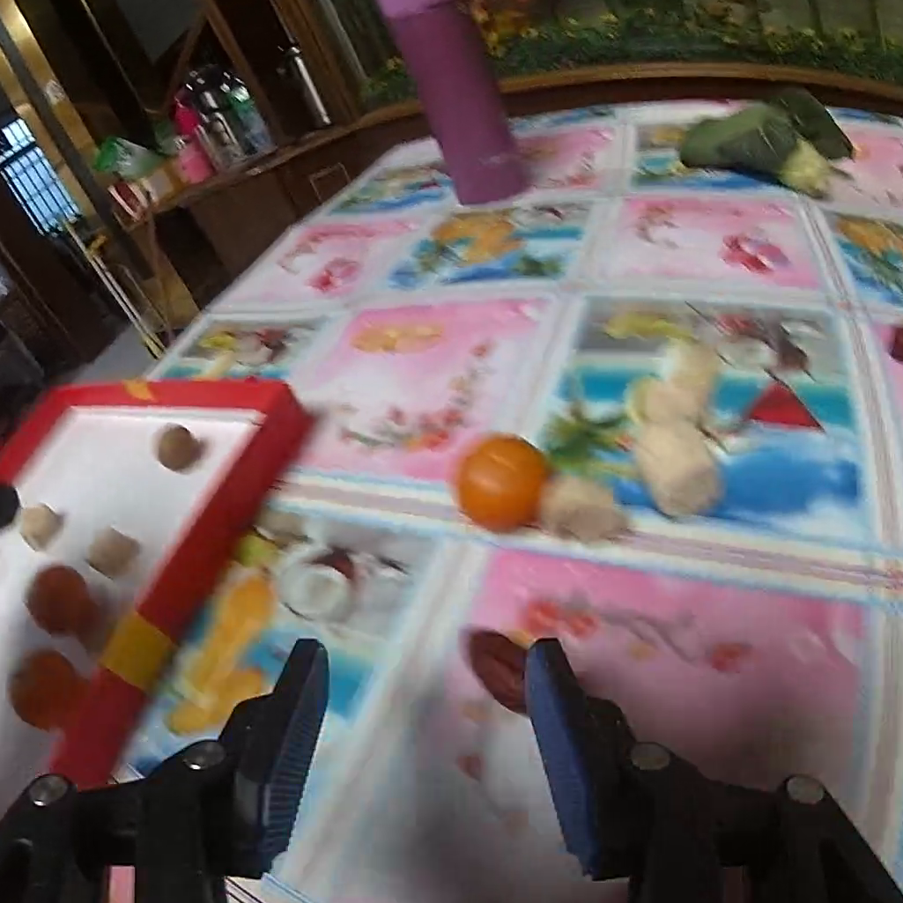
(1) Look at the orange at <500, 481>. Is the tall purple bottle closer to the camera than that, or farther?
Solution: farther
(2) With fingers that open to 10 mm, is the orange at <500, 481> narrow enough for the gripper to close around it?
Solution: no
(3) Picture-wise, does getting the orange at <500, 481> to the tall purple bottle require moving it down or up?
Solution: up
